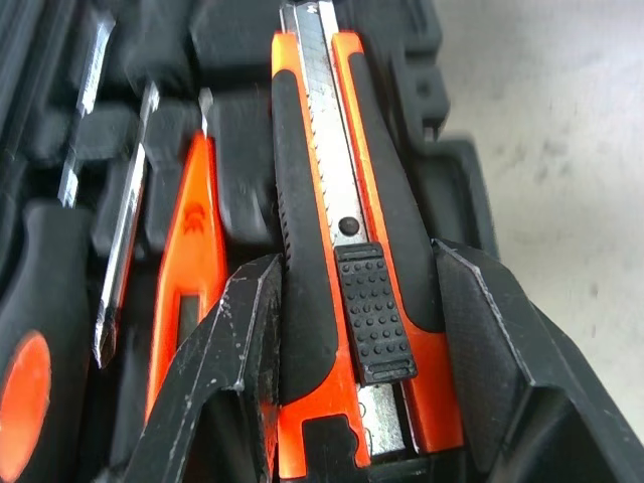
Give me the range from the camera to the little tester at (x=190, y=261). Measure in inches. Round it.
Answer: About 4 inches
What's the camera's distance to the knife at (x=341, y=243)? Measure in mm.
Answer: About 94 millimetres
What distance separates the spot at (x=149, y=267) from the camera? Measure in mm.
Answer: About 112 millimetres
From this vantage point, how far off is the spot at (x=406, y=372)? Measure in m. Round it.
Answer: About 0.08 metres
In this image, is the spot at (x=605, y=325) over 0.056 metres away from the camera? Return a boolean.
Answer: True
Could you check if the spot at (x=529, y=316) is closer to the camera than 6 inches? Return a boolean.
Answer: True
